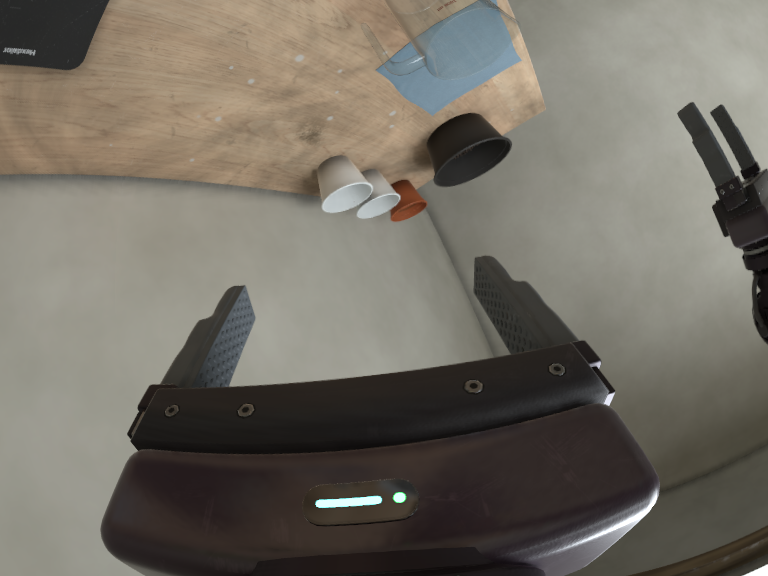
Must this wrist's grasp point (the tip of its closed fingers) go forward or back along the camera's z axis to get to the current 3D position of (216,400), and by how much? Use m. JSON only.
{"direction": "back", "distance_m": 0.092}

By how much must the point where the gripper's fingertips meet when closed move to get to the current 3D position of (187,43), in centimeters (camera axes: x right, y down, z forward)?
(-22.6, -29.5, 12.7)

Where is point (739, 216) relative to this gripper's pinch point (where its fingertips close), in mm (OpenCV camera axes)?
(319, -62, 13)

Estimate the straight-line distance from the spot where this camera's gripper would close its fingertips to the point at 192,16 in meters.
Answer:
0.383

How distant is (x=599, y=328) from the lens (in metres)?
1.124

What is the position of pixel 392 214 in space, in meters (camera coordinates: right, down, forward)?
(0.024, -0.211, 0.969)

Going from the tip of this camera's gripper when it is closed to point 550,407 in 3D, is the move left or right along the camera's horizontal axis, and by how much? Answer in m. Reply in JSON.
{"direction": "right", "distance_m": 0.045}

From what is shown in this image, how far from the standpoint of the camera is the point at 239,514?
4.6cm

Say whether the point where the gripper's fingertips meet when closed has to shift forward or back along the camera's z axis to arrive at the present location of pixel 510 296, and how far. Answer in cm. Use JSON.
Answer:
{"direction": "back", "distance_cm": 3.8}

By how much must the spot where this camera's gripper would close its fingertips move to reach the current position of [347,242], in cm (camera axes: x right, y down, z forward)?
(-8.4, -11.9, 71.9)

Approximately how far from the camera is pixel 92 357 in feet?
1.047

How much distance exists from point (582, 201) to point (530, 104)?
1.675 ft

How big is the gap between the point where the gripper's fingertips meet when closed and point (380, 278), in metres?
0.770

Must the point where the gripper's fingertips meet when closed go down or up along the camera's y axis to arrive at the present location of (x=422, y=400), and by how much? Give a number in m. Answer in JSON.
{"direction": "down", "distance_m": 0.023}

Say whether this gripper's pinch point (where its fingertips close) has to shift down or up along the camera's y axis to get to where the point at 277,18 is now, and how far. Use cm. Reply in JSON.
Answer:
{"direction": "up", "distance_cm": 33.7}

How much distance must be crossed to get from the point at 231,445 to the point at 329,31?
0.500m

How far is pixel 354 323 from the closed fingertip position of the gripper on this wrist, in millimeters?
612

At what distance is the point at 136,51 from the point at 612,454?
1.635ft

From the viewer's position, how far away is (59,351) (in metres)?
0.283

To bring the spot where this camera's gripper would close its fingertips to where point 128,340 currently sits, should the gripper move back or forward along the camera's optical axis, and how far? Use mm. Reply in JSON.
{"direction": "forward", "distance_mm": 207}
